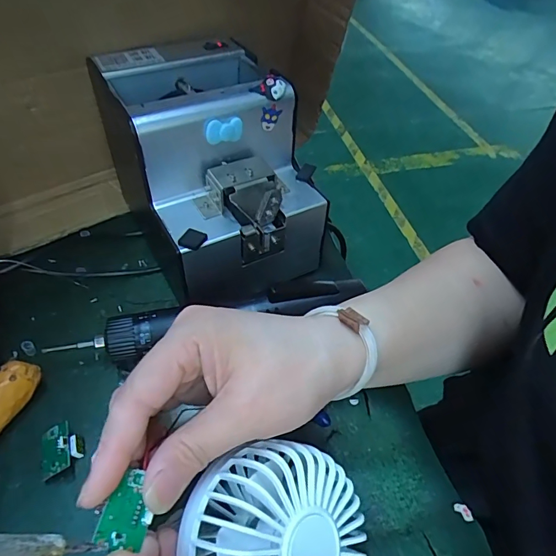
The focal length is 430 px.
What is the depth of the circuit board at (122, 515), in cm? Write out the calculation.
Opposite edges: (143, 470), (110, 551)
True span ≈ 3.7 cm
Apparent span = sqrt((143 - 110)^2 + (551 - 470)^2) = 87 px
Distance = focal length * true span / apparent span = 430 * 3.7 / 87 = 18.3 cm
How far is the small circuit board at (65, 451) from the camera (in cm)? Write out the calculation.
Opposite edges: (66, 421), (45, 481)
True span ≈ 4.1 cm
Apparent span = sqrt((66 - 45)^2 + (481 - 421)^2) = 64 px
Distance = focal length * true span / apparent span = 430 * 4.1 / 64 = 27.5 cm
